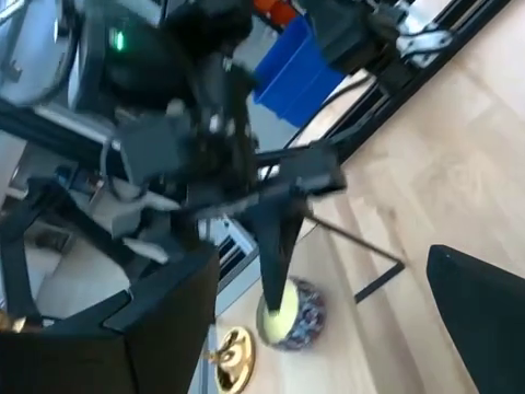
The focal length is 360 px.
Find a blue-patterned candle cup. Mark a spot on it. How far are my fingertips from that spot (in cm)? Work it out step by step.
Where the fingertips would meet: pixel (322, 259), depth ≈ 10.9 cm
Blue-patterned candle cup: pixel (290, 328), depth ≈ 28.1 cm
Forward = object depth - fingertip depth = 28.1 - 10.9 = 17.2 cm
Right of the fingertips ≈ -0.9 cm
Down from the fingertips ≈ 8.5 cm
Straight-line distance = √(forward² + right² + down²) = √(17.2² + (-0.9)² + 8.5²) = 19.2 cm
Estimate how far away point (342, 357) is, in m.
0.273
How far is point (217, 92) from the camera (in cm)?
26.3
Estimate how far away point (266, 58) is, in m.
2.322
